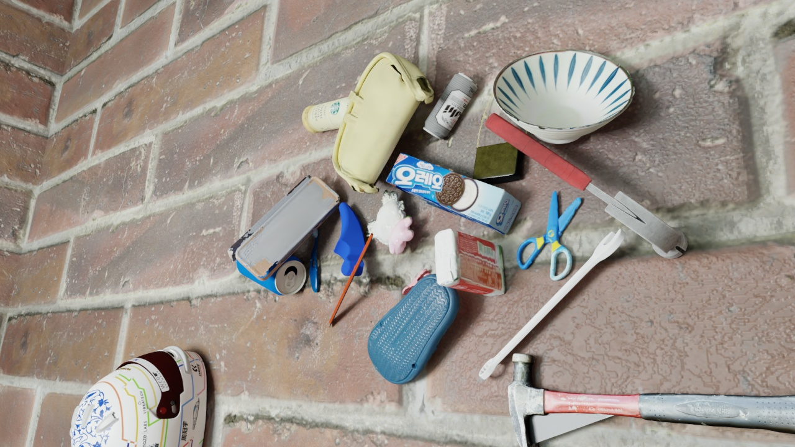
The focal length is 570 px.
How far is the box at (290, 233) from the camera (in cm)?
107.5
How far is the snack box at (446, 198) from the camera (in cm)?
88.3
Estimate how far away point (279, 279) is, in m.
1.077
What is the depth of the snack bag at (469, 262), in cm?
79.3
